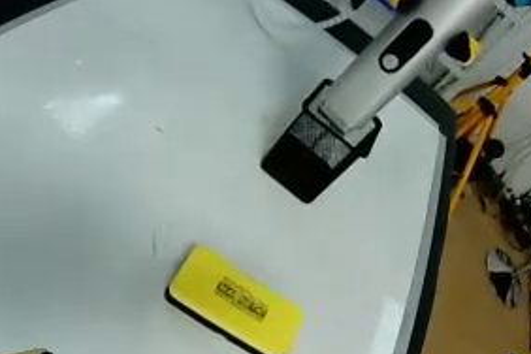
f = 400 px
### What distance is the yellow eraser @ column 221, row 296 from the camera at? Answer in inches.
About 11.9 in.

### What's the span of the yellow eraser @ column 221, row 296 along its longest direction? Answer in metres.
Best guess, 0.108 m.

